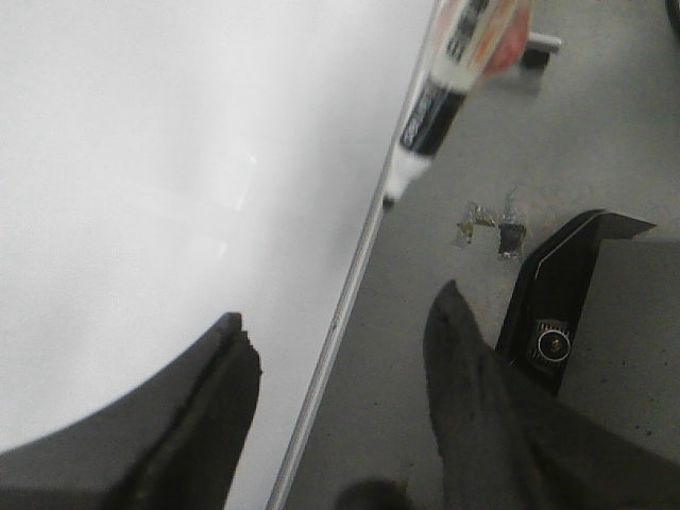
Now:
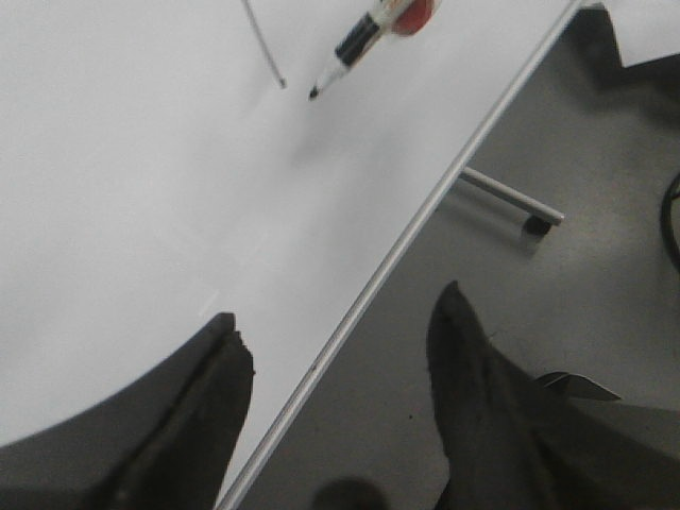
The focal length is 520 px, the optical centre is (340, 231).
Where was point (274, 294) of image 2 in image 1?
[268, 277]
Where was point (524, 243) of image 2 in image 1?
[525, 82]
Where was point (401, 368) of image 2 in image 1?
[429, 247]
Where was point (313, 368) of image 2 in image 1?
[334, 326]
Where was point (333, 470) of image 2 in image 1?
[390, 357]
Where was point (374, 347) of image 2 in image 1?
[398, 236]
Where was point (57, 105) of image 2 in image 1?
out of view
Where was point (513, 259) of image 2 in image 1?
[517, 103]
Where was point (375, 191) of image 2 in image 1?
[343, 123]
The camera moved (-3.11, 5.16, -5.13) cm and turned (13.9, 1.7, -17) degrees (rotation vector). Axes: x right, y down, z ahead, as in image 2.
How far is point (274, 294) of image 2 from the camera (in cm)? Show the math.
Same point in image 1: (268, 277)
Lens distortion: small
With the camera's turn undone = (268, 277) rotated by (-13.9, -1.7, 17) degrees = (218, 381)
Disparity in y = 381 - 294 = 87 px
Pixels from centre = 381 - 231 = 150 px
Depth = (focal length * move down - pixels from centre * move ahead) / disparity = (520 * 5.16 - 150 * (-5.13)) / 87 = (2683.2 - (-769.5)) / 87 = 3452.7 / 87 = 39.7 cm
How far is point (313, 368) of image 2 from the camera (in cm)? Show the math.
Same point in image 1: (334, 326)
Lens distortion: small
With the camera's turn undone = (334, 326) rotated by (-13.9, -1.7, 17) degrees = (268, 455)
Disparity in y = 455 - 368 = 87 px
Pixels from centre = 455 - 231 = 224 px
Depth = (focal length * move down - pixels from centre * move ahead) / disparity = (520 * 5.16 - 224 * (-5.13)) / 87 = (2683.2 - (-1149.12)) / 87 = 3832.32 / 87 = 44.0 cm
